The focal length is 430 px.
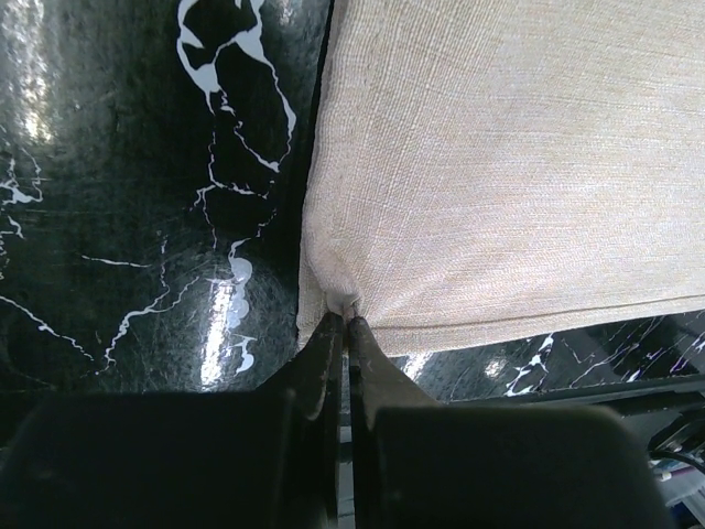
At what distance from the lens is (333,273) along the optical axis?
135mm

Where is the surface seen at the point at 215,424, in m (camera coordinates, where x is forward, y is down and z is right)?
(0.039, 0.014, -0.013)

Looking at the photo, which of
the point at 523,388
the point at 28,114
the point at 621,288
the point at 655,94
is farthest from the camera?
the point at 523,388

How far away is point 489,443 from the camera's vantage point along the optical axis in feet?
0.117

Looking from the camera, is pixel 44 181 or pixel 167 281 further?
pixel 167 281

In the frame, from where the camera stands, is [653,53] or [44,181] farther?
[653,53]

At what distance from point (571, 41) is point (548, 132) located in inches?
1.01

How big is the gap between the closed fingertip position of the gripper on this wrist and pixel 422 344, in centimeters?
4.0

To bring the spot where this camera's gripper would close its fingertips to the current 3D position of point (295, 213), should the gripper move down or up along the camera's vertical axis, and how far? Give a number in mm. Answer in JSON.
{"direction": "up", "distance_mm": 35}

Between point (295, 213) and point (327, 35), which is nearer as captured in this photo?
point (327, 35)

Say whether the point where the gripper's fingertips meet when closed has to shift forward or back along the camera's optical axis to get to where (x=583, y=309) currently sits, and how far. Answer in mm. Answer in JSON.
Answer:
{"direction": "forward", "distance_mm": 50}

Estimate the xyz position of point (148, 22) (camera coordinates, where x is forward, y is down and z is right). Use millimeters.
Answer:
(83, -48, -40)

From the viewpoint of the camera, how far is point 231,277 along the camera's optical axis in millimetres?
128

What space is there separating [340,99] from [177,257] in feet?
0.199

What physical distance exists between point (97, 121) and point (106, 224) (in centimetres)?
2.6

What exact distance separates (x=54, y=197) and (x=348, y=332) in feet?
0.280

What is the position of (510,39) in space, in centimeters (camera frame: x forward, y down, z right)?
(10.9, -5.9, 4.0)

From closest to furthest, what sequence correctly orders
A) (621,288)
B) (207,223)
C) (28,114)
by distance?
(28,114) < (207,223) < (621,288)

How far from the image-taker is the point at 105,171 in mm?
97

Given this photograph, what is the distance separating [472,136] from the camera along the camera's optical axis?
0.123 metres

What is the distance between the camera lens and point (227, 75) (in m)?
0.093

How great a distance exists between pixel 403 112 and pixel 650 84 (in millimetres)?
84

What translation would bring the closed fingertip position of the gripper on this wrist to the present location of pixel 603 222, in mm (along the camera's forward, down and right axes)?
(16, -37, 99)

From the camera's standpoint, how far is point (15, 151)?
0.293ft

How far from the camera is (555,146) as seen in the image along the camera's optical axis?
135mm

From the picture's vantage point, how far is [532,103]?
0.123 metres

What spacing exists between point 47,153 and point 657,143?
0.183 m
